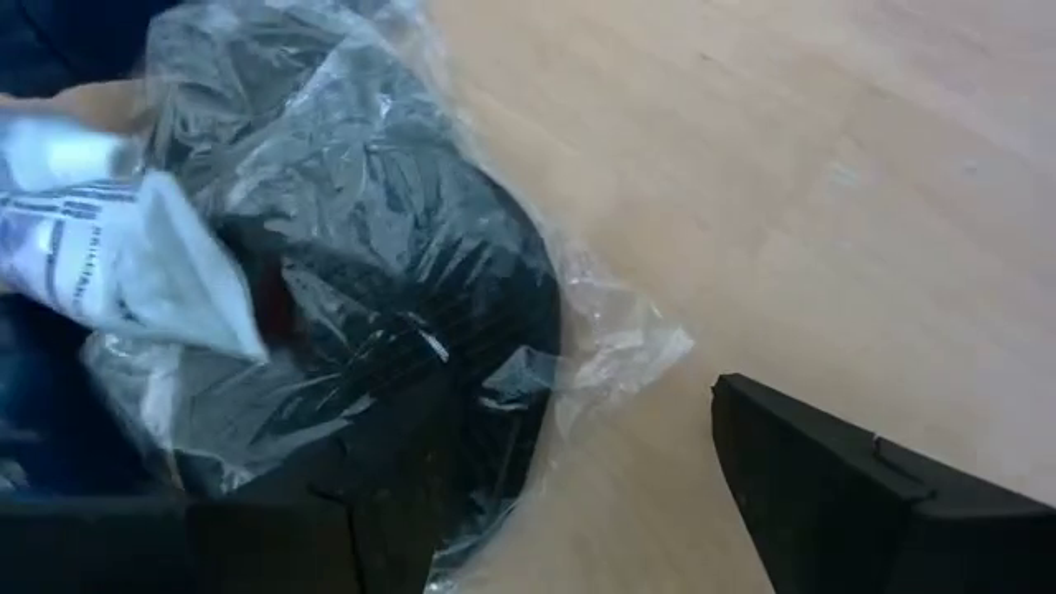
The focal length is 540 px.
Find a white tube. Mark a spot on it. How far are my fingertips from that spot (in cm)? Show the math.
Where the fingertips would meet: pixel (583, 392), depth ~ 10.9 cm
White tube: pixel (124, 248), depth ~ 11.2 cm
Ahead = object depth - fingertip depth = 11.2 - 10.9 = 0.3 cm
Right of the fingertips ~ -9.7 cm
Down from the fingertips ~ -3.0 cm
Total distance = sqrt(ahead**2 + right**2 + down**2) = sqrt(0.3**2 + (-9.7)**2 + (-3.0)**2) = 10.2 cm
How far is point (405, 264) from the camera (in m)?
0.115
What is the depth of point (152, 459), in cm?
11.5
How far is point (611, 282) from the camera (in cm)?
11.5
